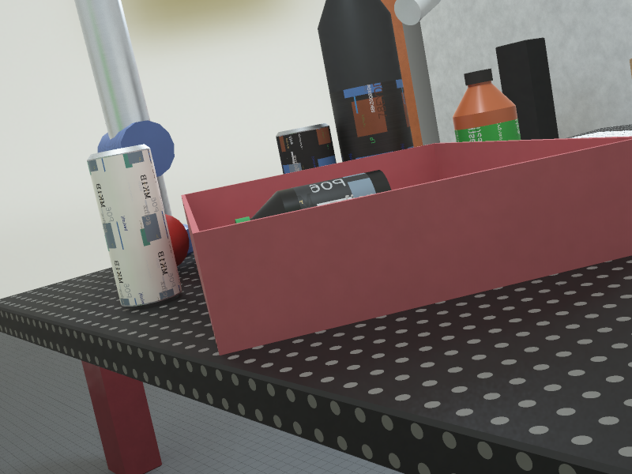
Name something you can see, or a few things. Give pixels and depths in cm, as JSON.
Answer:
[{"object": "can", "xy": [135, 227], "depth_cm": 61.6}]

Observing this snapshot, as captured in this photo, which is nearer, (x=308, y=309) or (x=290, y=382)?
(x=290, y=382)

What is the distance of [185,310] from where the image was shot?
1.944 feet

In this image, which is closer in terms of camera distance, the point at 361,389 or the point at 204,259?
the point at 361,389

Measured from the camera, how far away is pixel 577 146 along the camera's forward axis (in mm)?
568

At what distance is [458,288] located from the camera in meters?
0.473

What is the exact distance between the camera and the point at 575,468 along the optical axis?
24.8 cm

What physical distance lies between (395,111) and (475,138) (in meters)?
0.106

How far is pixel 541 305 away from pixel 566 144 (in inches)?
8.08

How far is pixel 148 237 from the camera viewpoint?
620 millimetres

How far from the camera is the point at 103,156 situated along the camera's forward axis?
0.607 metres

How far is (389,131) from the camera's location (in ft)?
2.841

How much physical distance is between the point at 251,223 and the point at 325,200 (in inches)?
9.75

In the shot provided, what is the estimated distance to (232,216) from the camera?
836 mm

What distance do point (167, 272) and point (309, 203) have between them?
143 millimetres

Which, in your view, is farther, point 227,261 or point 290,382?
point 227,261

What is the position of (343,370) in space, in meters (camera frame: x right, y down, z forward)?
(0.014, 0.068, 0.378)

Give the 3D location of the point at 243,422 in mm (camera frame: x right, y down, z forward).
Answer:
(-231, 593, 2401)
